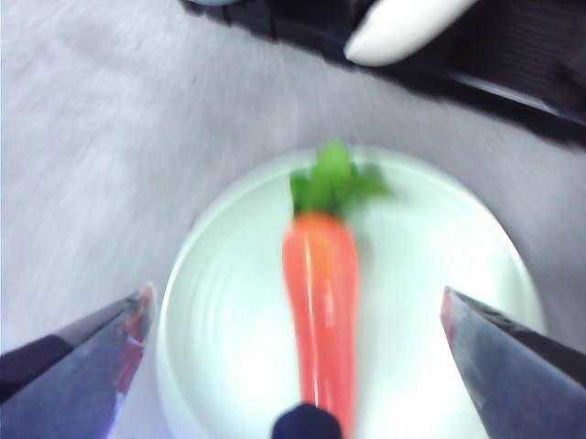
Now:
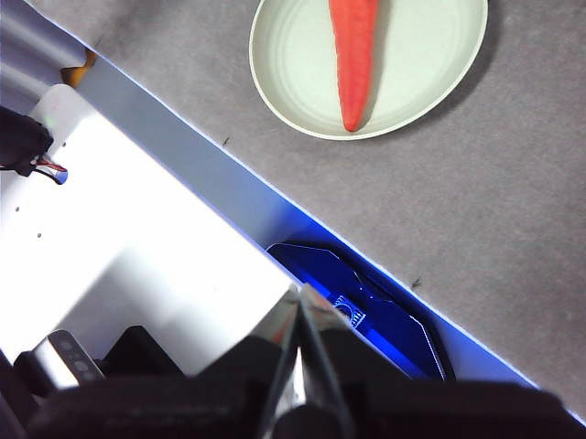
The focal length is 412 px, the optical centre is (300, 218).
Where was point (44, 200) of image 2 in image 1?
out of view
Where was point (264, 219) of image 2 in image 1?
hidden
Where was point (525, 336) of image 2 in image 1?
out of view
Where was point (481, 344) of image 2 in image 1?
out of view
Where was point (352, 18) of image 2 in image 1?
[322, 311]
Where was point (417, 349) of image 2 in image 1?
out of view
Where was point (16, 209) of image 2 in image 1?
out of view
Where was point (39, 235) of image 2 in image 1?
out of view
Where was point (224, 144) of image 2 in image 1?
out of view
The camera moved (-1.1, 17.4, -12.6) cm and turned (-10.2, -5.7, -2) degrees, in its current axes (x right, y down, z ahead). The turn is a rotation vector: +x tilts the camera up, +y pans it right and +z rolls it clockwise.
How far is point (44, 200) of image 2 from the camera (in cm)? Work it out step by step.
Same point in image 1: out of view, so can't triangulate
Depth by eye ≈ 46.4 cm
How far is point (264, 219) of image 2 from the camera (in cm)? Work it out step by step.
Same point in image 1: hidden, so can't triangulate
Depth by eye ≈ 123.2 cm
